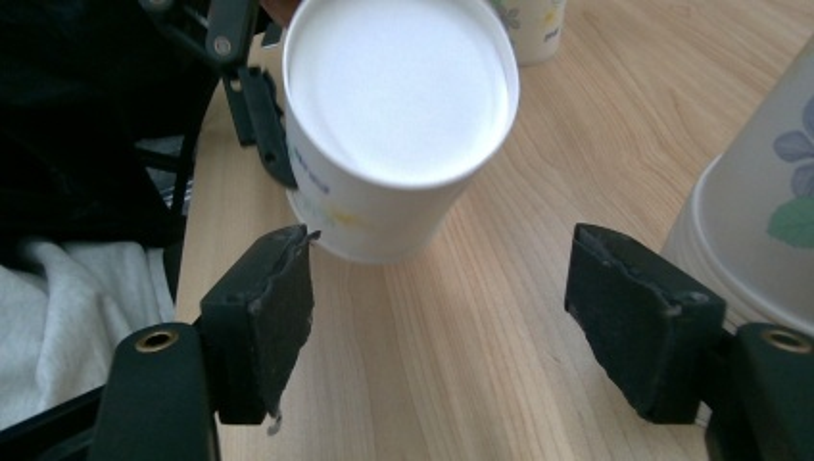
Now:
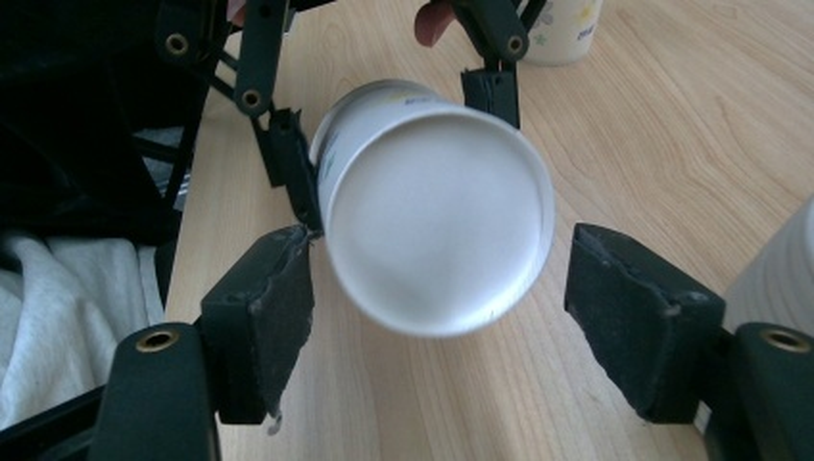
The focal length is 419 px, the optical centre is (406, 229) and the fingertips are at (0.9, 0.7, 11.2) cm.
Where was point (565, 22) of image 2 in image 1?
[531, 26]
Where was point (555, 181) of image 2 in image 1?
[525, 172]
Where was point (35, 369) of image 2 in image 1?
[65, 353]
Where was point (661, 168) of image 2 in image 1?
[619, 156]
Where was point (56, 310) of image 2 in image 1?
[79, 303]
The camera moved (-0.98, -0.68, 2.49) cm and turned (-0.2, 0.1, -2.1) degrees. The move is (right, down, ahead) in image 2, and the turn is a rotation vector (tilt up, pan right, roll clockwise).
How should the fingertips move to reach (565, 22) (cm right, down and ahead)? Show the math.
Match in image 1: (531, 26)
Lens distortion: small
Corrected for the turn = (531, 26) rotated by (0.2, -0.1, 2.1) degrees = (538, 29)
Parallax in x = 538 - 565 = -27 px
Pixels from centre = 538 - 406 = 132 px
Depth = (focal length · move right - pixels from centre · move ahead) / parallax = (419 · (-0.98) - 132 · 2.49) / (-27) = (-410.62 - 328.68) / (-27) = -739.3 / (-27) = 27.4 cm
Right of the camera ≈ 10.5 cm
Down from the camera ≈ -13.7 cm
Offset = (right, down, depth) - fingertips = (10.5, -13.7, 27.4) - (0.9, 0.7, 11.2) = (9.6, -14.4, 16.2) cm
Between the fingers? no
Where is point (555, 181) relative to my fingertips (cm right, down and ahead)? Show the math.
Match in image 1: (525, 172)
Lens distortion: small
Corrected for the turn = (525, 172) rotated by (0.2, -0.1, 2.1) degrees = (526, 175)
Parallax in x = 526 - 555 = -29 px
Pixels from centre = 526 - 406 = 120 px
Depth = (focal length · move right - pixels from centre · move ahead) / parallax = (419 · (-0.98) - 120 · 2.49) / (-29) = (-410.62 - 298.8) / (-29) = -709.42 / (-29) = 24.5 cm
Right of the camera = (x - centre x) · depth / focal length = (555 - 406) · 24.5 / 419 = 8.7 cm
Down from the camera = (y - centre y) · depth / focal length = (181 - 229) · 24.5 / 419 = -2.8 cm
Offset = (right, down, depth) - fingertips = (8.7, -2.8, 24.5) - (0.9, 0.7, 11.2) = (7.8, -3.5, 13.3) cm
Between the fingers? no
